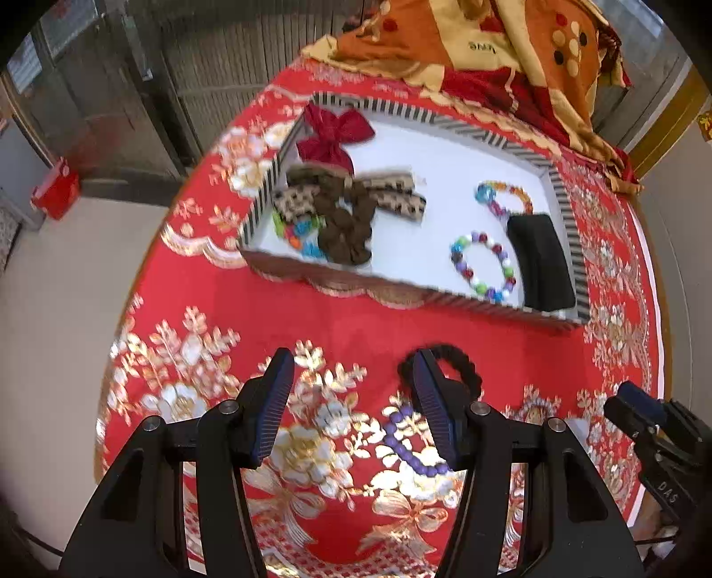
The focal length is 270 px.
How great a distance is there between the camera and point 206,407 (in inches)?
7.22

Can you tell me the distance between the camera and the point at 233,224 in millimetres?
239

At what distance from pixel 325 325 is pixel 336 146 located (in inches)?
7.26

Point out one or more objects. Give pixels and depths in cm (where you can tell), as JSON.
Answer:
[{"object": "striped tray", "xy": [378, 296], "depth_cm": 22.5}, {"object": "red box", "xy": [55, 189]}, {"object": "black scrunchie", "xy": [465, 364], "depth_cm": 20.2}, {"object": "purple bead bracelet", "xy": [400, 447]}]

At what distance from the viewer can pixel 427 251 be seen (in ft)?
0.79

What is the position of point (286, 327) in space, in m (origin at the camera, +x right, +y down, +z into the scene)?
(-0.052, 0.029, 0.211)

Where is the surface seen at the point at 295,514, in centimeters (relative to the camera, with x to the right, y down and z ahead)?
(-4.5, 17.6, 16.0)

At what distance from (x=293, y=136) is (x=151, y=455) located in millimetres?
285

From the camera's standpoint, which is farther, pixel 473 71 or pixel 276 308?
pixel 473 71

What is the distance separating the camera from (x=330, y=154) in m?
0.26

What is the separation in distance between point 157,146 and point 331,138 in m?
1.13

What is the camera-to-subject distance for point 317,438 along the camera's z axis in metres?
0.18

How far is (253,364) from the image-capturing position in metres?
0.20

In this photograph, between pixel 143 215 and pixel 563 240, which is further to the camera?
pixel 143 215

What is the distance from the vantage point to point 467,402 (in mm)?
81

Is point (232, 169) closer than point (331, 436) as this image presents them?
No

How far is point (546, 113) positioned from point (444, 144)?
0.31 meters

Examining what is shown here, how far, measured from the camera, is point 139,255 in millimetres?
1070
